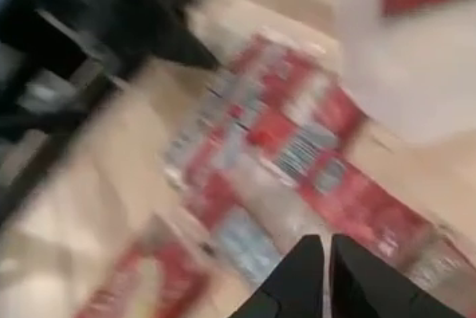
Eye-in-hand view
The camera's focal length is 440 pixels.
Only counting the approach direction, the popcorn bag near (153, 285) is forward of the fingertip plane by twenty centimetres.
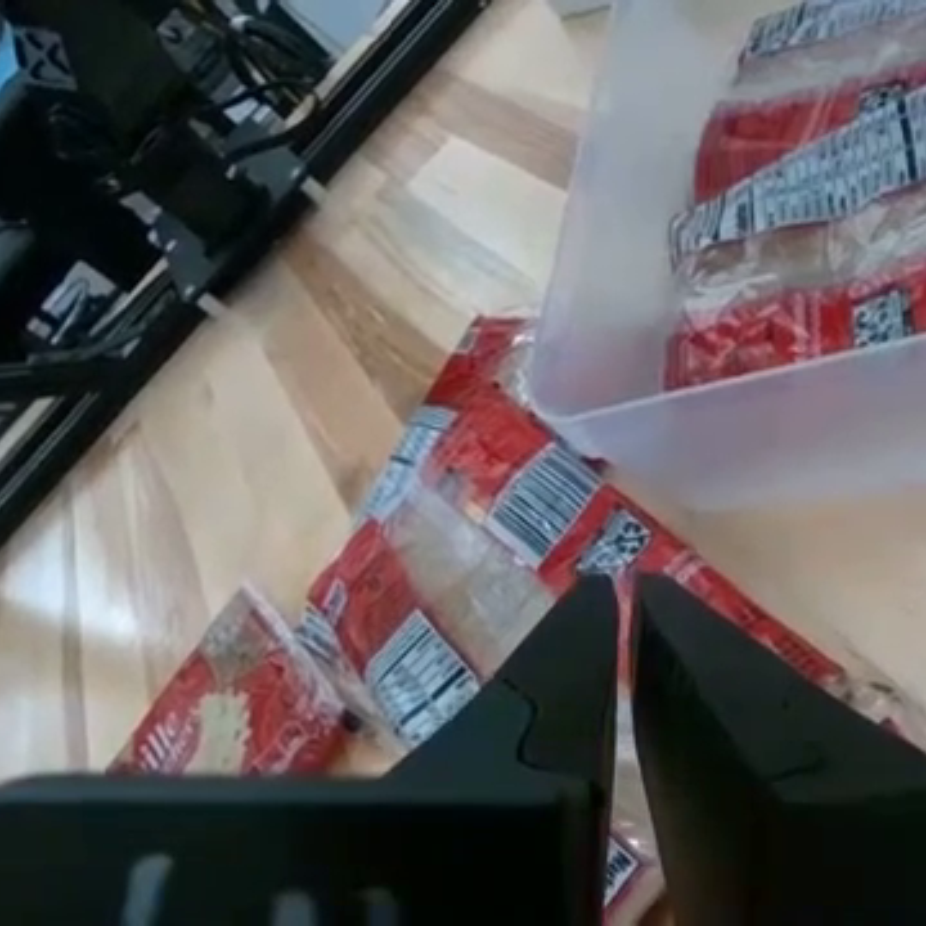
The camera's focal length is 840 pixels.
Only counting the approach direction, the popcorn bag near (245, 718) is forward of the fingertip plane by sixteen centimetres.
